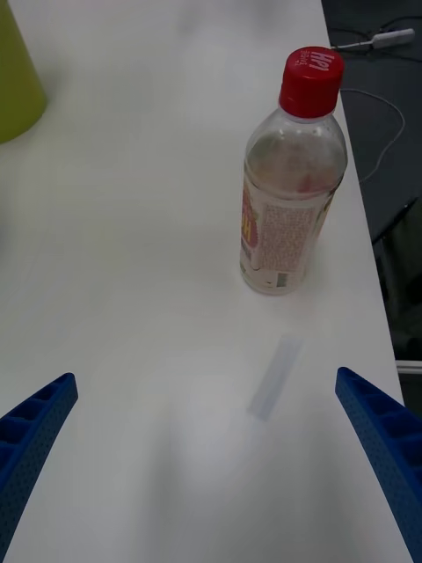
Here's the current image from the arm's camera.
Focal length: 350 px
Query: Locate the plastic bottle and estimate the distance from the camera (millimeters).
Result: <291, 189>, 218 millimeters
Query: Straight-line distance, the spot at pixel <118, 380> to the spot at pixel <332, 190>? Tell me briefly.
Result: Around 238 millimeters.
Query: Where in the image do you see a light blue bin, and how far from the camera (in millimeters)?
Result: I can't tell, because I don't see any light blue bin.
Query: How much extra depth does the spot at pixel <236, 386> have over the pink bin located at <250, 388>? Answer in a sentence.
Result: I can't find the pink bin in this picture.
